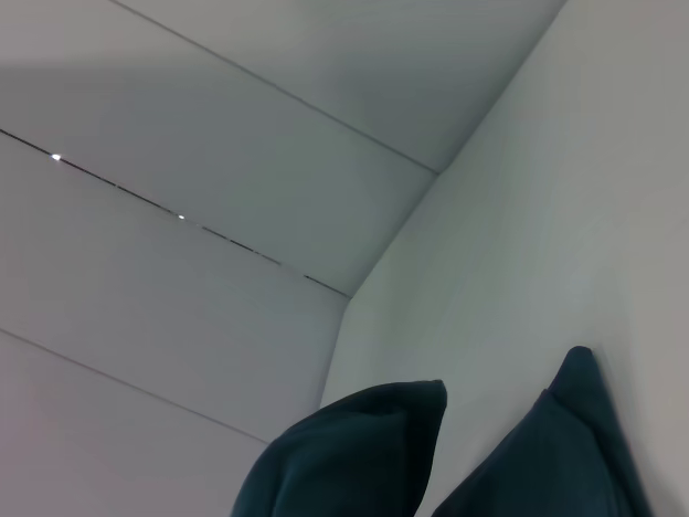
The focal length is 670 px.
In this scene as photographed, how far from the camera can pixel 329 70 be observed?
1.127 m

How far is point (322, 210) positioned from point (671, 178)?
0.901 meters

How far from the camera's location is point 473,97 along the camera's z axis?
1.100 meters

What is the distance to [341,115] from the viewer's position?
1.181 meters

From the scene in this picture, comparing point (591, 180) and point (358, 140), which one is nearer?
point (591, 180)

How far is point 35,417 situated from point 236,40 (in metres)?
0.685

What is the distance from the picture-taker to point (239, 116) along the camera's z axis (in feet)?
4.041

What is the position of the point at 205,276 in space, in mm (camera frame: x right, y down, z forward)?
(-284, 37, 1376)

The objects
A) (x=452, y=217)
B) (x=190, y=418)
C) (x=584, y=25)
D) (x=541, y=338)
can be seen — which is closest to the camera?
(x=541, y=338)

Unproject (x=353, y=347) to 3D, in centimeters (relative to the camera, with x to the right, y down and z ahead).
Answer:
(1.7, 16.2, 121.7)

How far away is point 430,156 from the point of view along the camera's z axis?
1195 mm

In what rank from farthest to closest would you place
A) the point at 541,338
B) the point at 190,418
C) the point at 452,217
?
the point at 190,418
the point at 452,217
the point at 541,338

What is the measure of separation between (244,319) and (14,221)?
464 mm

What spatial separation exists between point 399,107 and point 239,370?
0.566 meters

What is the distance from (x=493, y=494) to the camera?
0.493m

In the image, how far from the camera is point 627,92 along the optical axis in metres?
0.623

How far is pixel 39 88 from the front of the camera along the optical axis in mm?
1288

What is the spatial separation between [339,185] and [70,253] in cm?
52.3

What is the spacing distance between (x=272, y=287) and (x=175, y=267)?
207 mm

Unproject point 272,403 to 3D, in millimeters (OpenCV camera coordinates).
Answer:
(-134, 270, 1246)

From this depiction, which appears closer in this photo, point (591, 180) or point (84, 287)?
point (591, 180)

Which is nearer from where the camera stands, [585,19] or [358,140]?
[585,19]

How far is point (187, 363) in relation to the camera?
1.227 m
